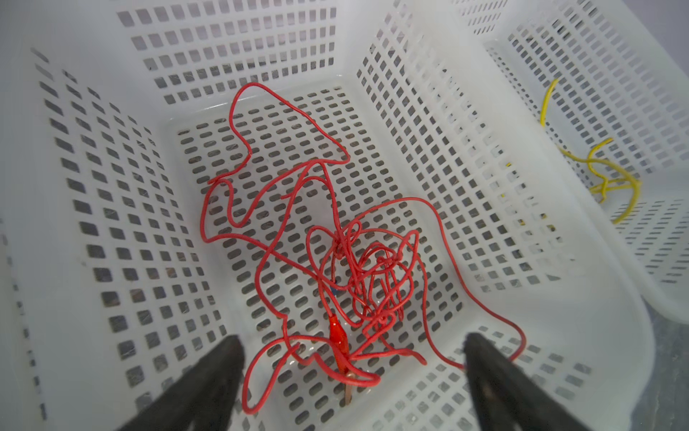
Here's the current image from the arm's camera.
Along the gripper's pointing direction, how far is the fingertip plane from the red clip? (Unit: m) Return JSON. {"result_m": 0.07}
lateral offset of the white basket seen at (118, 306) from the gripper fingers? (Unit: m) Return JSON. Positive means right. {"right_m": -0.10}
